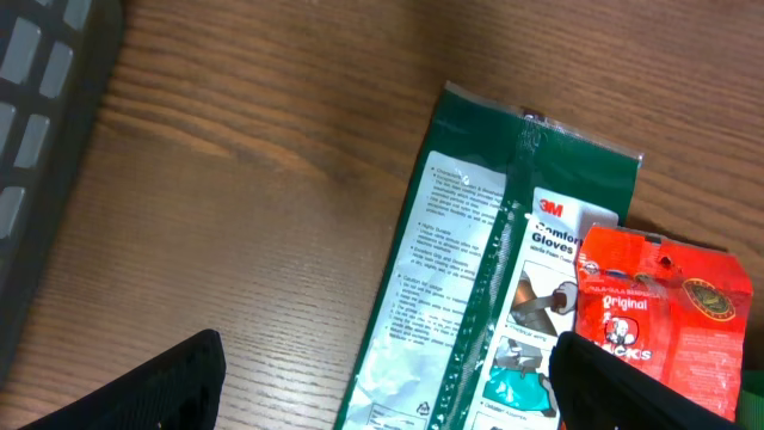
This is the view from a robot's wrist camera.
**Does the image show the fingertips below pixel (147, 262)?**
yes

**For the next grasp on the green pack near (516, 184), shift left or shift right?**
right

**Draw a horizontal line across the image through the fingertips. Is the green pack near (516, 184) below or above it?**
above

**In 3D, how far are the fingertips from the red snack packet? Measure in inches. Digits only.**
8.4

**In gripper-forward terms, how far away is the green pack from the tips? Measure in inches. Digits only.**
6.2

